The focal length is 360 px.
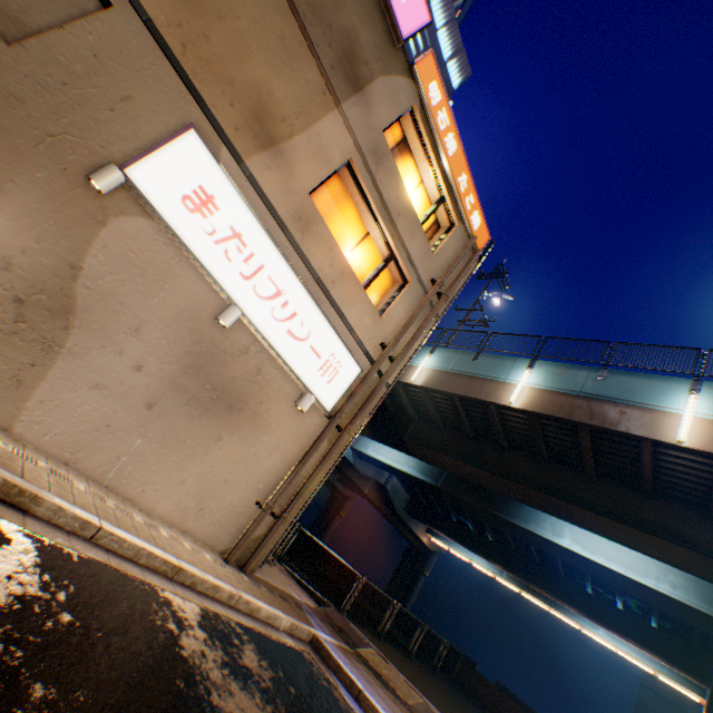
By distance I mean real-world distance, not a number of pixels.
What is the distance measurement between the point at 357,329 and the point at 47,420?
6391 millimetres

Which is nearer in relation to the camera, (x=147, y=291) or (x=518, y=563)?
(x=147, y=291)

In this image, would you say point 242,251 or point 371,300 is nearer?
point 242,251

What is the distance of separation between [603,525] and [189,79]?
18068 millimetres

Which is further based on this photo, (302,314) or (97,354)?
(302,314)

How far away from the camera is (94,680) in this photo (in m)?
2.71

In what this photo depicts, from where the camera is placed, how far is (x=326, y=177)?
8.19 metres

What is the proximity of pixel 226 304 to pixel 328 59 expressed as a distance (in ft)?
19.3

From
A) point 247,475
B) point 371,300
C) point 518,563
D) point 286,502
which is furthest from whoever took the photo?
point 518,563

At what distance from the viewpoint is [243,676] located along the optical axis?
4305 mm

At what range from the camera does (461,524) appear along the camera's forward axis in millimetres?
31578

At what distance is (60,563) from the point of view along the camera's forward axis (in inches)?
146

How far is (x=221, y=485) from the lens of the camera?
7.40 metres

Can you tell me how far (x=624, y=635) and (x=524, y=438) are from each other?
1862 centimetres

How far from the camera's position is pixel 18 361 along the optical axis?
511cm

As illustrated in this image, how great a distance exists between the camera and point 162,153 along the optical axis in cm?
577

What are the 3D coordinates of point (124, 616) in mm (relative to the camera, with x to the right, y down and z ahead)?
(-2395, 2682, 3676)

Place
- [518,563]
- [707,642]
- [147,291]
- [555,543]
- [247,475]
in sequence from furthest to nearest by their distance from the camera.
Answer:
[518,563]
[707,642]
[555,543]
[247,475]
[147,291]

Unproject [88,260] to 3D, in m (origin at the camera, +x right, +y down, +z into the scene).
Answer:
(-4.13, -1.49, 5.50)

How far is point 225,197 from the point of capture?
6520 mm

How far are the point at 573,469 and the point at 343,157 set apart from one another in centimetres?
1441

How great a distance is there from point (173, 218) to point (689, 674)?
33760 millimetres

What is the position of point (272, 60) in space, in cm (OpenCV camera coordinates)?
(-166, -582, 702)
